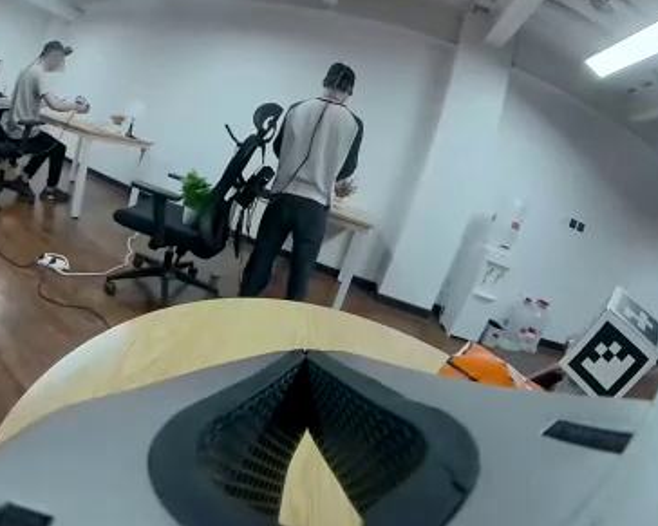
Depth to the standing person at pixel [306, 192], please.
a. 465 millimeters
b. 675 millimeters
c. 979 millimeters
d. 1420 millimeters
d
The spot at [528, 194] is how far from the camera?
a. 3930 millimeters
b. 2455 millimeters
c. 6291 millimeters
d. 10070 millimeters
b
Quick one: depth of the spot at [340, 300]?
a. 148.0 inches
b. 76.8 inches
b
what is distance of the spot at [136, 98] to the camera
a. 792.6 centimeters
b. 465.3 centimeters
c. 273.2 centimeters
c
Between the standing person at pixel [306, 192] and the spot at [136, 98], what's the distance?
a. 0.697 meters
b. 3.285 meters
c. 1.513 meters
b
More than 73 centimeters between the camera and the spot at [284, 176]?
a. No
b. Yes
b
